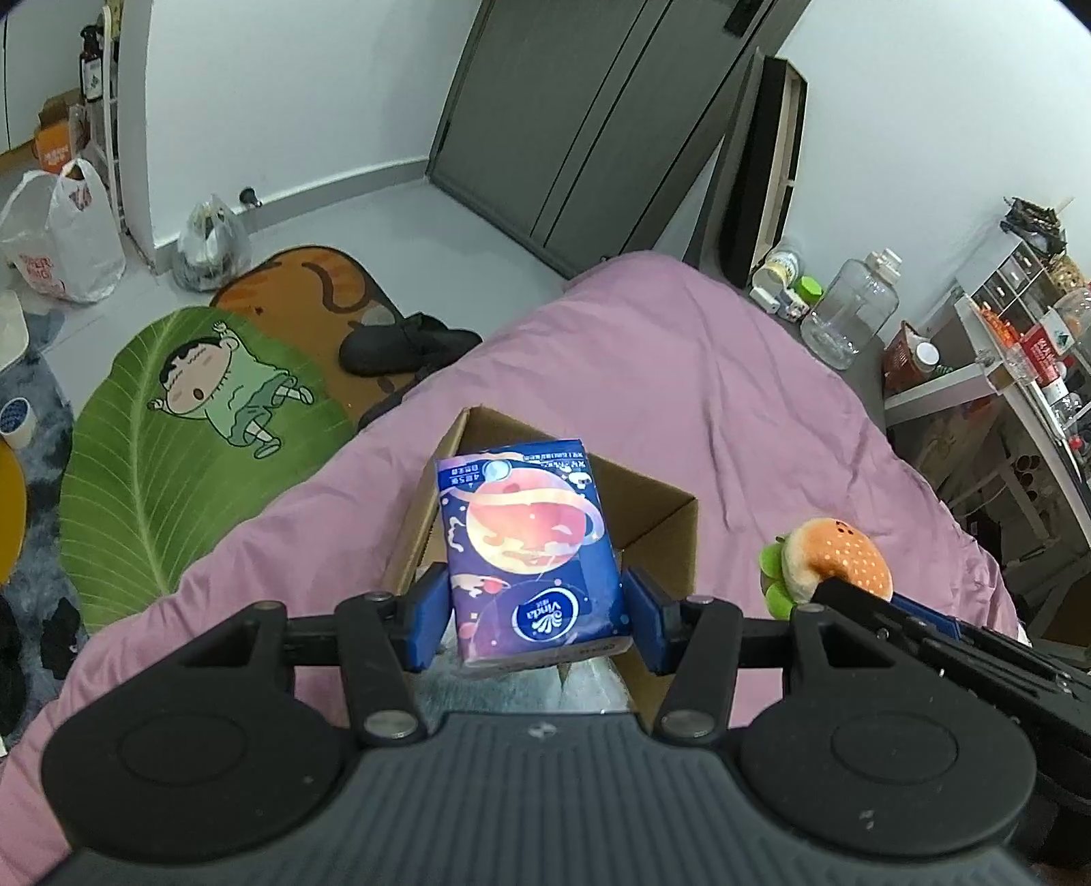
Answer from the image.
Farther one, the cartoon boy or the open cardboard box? cartoon boy
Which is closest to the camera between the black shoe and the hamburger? hamburger
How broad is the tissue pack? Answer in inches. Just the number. 1.9
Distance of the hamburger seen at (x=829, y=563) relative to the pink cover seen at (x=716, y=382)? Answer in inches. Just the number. 15.2
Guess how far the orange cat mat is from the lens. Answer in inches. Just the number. 40.3
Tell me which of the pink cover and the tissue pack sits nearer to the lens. tissue pack
